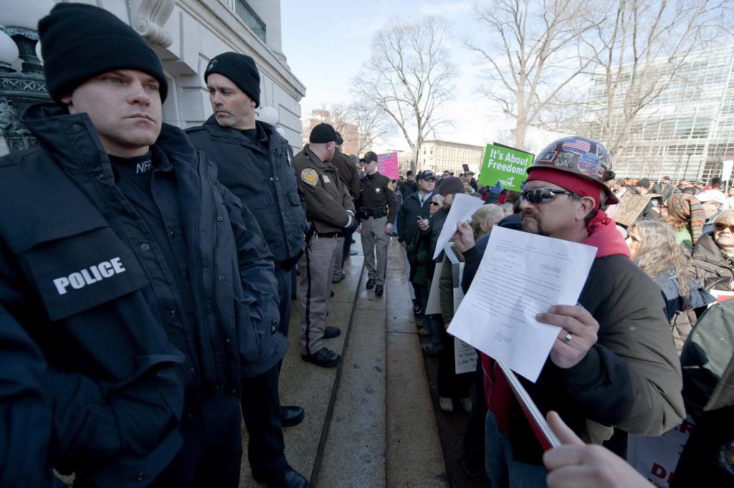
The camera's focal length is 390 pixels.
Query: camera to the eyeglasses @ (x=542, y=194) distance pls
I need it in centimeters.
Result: 108.1 centimeters
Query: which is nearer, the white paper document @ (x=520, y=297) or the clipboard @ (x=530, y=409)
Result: the clipboard
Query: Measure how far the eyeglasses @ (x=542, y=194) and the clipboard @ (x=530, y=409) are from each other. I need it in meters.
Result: 0.624 meters
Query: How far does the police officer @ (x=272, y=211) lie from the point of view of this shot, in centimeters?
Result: 158.8 centimeters
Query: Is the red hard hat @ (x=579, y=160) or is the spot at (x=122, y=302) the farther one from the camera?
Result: the red hard hat @ (x=579, y=160)
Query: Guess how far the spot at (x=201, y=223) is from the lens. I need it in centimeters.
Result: 93.4 centimeters
